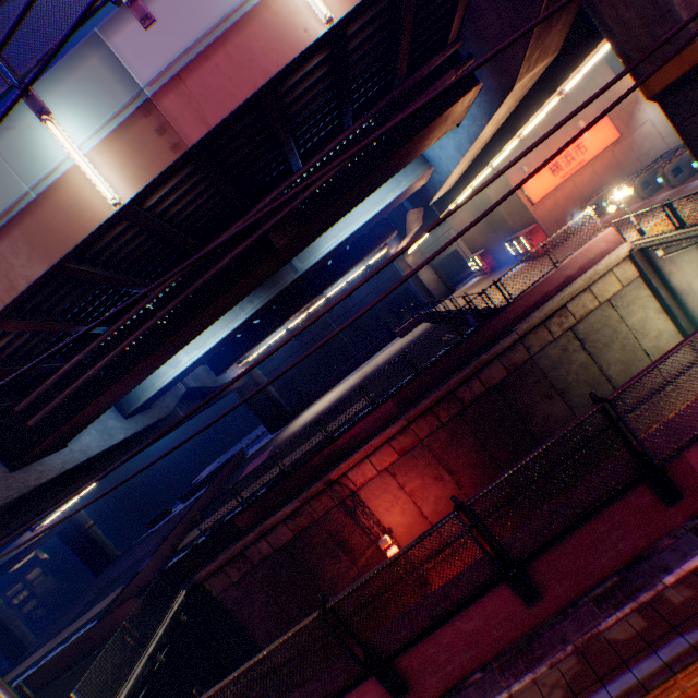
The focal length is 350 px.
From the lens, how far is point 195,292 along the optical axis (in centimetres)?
1007

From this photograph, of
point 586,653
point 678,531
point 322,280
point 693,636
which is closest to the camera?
point 693,636

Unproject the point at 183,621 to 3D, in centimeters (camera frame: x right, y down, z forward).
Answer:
(-713, 1174, 1505)

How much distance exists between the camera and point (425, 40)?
9.09 meters

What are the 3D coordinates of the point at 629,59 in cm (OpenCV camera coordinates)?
(541, -557, 672)

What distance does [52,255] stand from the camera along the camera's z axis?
260 inches

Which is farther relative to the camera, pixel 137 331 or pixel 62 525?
pixel 62 525

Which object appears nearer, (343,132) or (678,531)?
(678,531)

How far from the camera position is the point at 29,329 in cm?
774

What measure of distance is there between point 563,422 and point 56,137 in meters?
18.8

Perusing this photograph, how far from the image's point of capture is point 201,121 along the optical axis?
6.38 m

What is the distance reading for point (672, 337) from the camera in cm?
1517

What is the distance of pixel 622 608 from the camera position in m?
4.49

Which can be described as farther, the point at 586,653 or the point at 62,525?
the point at 62,525

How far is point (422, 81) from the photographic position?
9.55 m

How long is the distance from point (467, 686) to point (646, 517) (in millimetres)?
3417

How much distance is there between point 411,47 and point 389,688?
512 inches

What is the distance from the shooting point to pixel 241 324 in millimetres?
15812

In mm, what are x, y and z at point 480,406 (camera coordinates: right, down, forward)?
(5810, 2531, 15430)

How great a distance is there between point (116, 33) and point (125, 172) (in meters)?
2.37

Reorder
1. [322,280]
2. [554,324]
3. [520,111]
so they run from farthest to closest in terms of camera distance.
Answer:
[322,280]
[554,324]
[520,111]

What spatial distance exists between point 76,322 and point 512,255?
28.6 meters

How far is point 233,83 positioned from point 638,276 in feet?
55.5
